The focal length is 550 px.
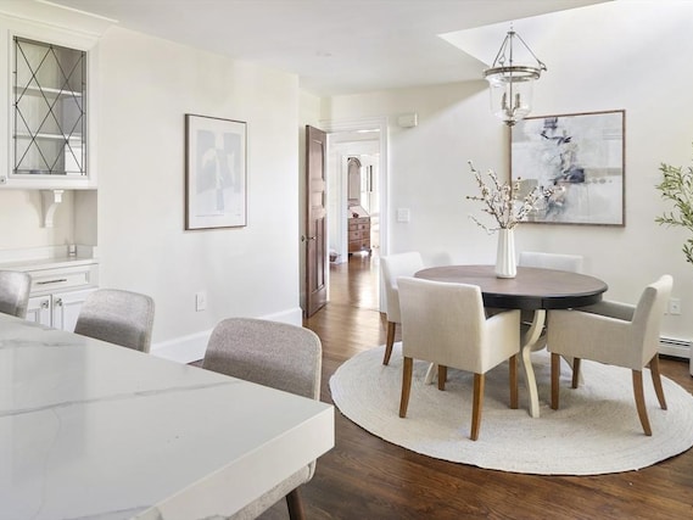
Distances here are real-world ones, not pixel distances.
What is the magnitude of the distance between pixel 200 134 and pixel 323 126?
7.21 feet

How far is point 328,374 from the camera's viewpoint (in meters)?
3.79

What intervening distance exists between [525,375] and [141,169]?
2781 millimetres

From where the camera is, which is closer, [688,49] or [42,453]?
[42,453]

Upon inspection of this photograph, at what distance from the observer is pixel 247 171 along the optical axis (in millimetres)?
4534

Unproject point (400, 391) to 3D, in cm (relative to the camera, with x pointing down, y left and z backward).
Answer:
(82, -34, -342)

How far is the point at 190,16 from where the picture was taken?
3.28 meters

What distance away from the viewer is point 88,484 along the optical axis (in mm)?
755

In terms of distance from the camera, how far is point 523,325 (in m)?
3.45

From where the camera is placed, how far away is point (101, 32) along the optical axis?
3263mm

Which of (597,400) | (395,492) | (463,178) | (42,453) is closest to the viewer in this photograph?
(42,453)

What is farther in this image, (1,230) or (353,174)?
(353,174)

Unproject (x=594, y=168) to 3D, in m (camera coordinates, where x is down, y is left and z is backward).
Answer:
(-0.74, -2.00, -4.37)

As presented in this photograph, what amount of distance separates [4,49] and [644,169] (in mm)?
4266

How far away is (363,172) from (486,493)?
1104 cm

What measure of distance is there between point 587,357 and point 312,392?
6.69ft

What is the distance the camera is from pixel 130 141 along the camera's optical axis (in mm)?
3641

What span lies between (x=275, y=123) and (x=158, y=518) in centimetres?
436

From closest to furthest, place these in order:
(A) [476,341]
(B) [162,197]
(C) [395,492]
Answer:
1. (C) [395,492]
2. (A) [476,341]
3. (B) [162,197]

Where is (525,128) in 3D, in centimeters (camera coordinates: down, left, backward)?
(-114, -155, -472)

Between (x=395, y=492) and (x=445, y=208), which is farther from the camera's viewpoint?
(x=445, y=208)

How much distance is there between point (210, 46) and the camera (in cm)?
395

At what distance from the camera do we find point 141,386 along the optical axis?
44.7 inches
